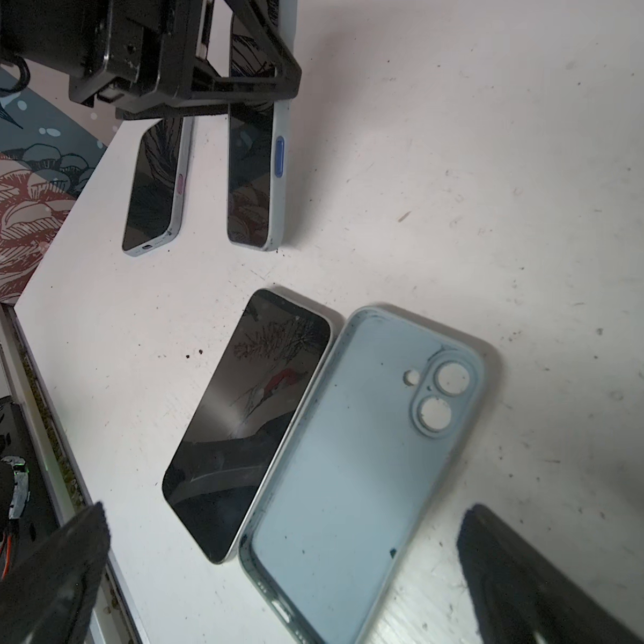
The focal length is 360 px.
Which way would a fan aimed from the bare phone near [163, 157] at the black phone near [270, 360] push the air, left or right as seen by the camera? right
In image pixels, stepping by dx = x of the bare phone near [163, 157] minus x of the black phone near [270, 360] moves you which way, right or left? left
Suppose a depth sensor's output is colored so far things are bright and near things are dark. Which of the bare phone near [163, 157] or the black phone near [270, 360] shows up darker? the black phone
